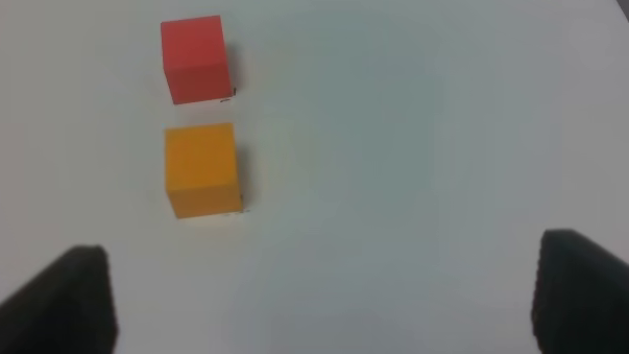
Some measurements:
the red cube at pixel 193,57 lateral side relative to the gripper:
left
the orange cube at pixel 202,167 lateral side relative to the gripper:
left
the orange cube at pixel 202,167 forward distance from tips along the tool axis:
22 centimeters
